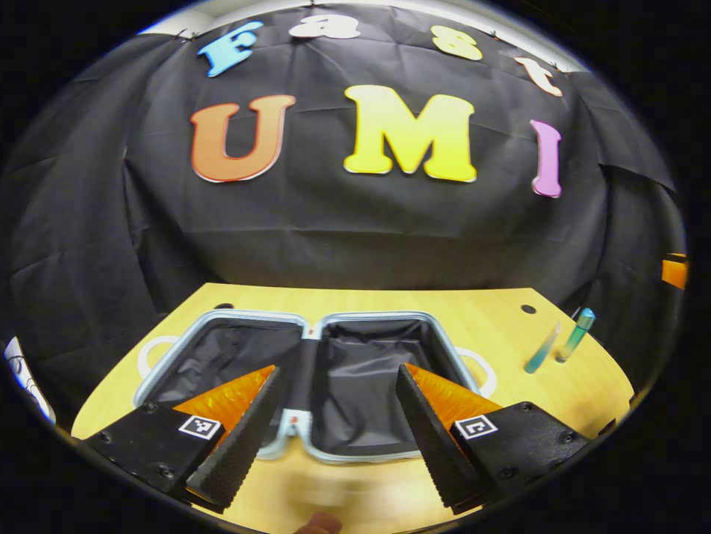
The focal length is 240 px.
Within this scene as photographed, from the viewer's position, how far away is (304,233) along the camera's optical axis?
22.44 inches

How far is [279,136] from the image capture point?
18.78 inches

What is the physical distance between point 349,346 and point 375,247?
296mm

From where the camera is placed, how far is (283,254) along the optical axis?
59.0cm

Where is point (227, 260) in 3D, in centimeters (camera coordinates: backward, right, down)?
(-58.8, -35.7, -2.1)

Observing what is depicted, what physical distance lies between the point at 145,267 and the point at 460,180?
0.96 meters

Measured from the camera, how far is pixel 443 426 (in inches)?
2.73

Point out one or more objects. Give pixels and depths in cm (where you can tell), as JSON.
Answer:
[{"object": "short tube", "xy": [542, 350]}, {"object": "wooden table", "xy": [391, 300], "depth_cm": 59.5}, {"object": "taller bottle", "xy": [575, 334]}, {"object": "suitcase", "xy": [318, 385], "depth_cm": 28.1}]

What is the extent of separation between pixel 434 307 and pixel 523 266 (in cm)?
37.6

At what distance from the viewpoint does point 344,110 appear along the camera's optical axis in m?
0.46

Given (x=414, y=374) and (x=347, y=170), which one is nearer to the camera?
(x=414, y=374)

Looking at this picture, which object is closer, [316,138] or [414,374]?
[414,374]

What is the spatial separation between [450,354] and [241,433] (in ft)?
1.03

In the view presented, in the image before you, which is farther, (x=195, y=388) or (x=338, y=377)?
(x=338, y=377)

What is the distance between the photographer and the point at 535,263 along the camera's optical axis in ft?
2.05

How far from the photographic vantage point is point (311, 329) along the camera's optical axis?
1.190 feet

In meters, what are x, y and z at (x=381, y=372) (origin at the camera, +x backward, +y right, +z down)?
(-0.335, 0.043, 0.189)

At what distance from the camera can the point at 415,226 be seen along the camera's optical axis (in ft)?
1.86
